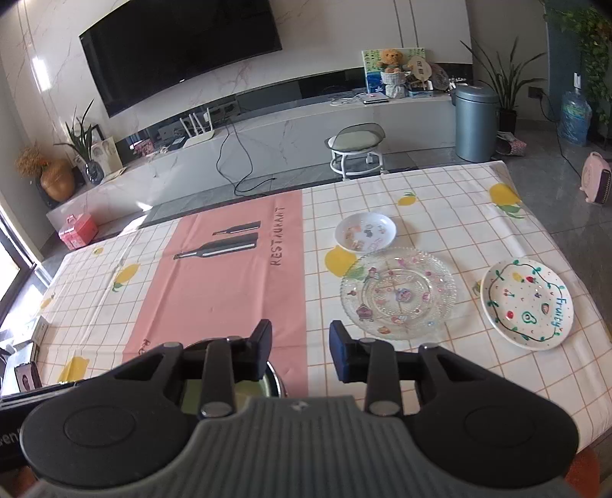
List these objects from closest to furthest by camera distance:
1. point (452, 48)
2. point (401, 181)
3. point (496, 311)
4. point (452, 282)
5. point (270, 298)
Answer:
point (496, 311) < point (452, 282) < point (270, 298) < point (401, 181) < point (452, 48)

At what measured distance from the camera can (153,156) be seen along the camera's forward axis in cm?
158.3

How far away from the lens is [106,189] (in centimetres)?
160.5

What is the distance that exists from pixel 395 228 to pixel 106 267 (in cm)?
61.6

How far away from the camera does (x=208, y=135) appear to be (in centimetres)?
149.6

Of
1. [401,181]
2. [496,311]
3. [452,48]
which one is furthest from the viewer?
[452,48]

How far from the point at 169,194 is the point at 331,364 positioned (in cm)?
170.9

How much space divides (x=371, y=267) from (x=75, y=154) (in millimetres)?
2322

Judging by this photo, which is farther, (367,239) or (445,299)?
(367,239)

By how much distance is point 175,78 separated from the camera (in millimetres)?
1289

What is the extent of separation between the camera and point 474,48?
115.6cm

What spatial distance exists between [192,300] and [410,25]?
176.3cm

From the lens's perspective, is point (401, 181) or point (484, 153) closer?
point (401, 181)

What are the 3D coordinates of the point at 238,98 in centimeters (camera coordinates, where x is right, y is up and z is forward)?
(-37.7, 96.1, 150.9)

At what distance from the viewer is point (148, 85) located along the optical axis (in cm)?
129.5

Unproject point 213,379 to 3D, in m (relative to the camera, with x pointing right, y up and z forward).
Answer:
(-0.023, -0.032, 0.068)

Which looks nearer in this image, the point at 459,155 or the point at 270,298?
the point at 270,298

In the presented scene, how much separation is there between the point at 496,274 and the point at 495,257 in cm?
4.7

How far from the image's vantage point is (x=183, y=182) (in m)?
1.611

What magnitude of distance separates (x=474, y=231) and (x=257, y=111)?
1.537 m

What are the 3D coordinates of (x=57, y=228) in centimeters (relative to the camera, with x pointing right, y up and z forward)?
(-208.7, 25.9, 178.8)

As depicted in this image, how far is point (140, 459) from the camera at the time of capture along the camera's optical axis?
0.036m

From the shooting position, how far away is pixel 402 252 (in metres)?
0.383
